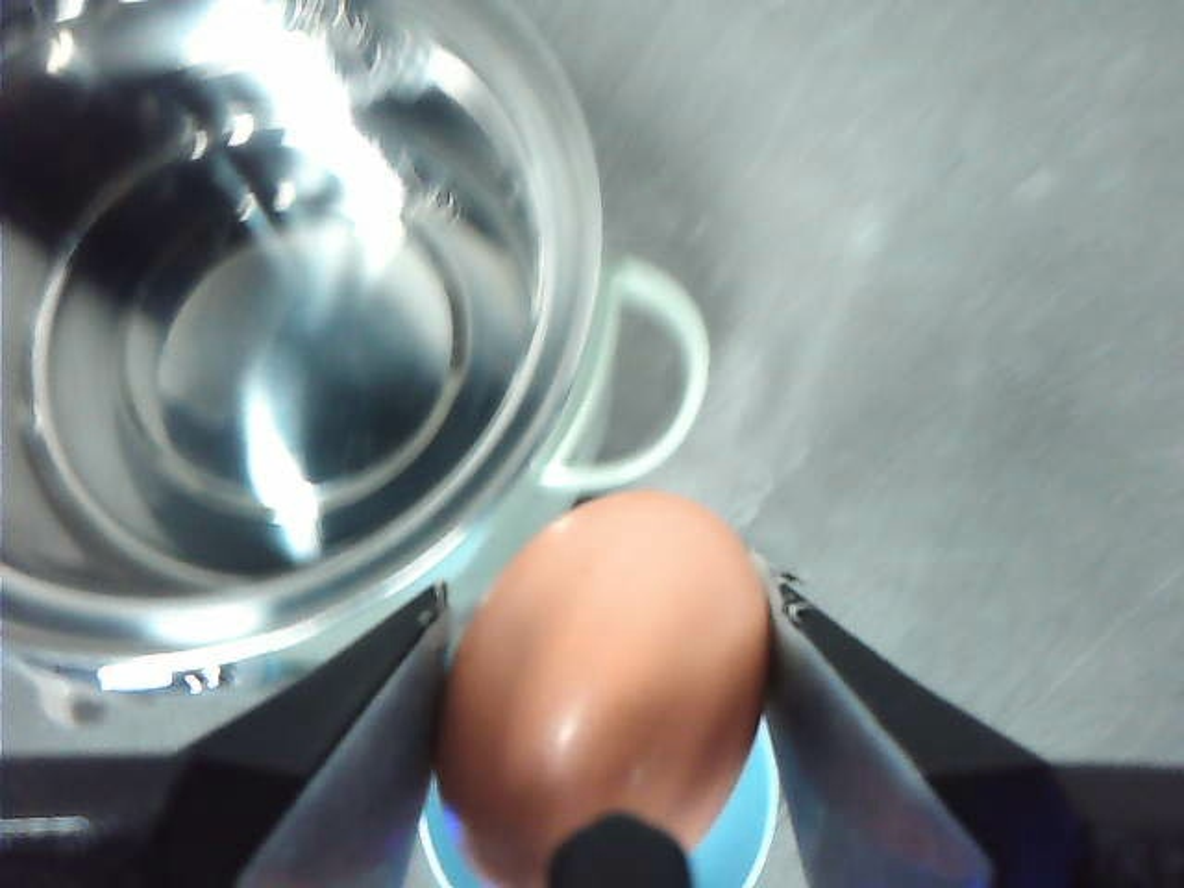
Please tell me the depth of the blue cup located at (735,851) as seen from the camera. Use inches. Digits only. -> 11.2
